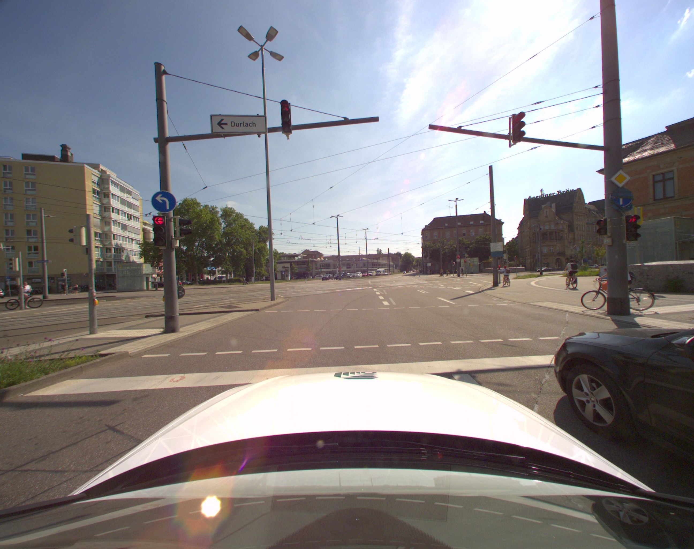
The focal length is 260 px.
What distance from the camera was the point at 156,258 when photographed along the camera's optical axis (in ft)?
178

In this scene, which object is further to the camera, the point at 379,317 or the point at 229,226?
the point at 229,226

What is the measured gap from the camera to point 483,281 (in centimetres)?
2947

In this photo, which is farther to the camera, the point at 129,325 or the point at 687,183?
the point at 687,183

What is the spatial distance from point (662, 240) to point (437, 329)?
71.8 feet

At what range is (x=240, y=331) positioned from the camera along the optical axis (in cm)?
717

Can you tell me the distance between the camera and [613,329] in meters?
2.59

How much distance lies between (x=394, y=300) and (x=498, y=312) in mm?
5838

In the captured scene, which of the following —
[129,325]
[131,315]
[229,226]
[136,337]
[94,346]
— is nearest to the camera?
[94,346]

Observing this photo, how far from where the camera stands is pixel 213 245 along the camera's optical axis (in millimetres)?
59955

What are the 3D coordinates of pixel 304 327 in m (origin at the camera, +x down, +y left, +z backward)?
(1.56, 1.37, -7.53)

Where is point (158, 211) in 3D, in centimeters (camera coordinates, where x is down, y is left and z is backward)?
(-165, 526, -706)

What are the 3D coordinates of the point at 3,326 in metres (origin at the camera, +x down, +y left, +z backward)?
(2.01, 13.36, -9.96)

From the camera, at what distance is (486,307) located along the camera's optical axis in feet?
36.7

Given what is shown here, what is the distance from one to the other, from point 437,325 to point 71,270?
6524 centimetres

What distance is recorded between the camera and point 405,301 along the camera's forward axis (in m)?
14.1

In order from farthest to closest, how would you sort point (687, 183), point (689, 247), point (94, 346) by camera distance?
point (687, 183), point (689, 247), point (94, 346)

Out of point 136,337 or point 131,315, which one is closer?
point 136,337

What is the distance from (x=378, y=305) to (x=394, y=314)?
282 cm

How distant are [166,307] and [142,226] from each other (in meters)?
69.6

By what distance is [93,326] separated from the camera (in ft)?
30.4

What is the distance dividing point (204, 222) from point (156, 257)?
12102 millimetres

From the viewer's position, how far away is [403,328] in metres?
7.28
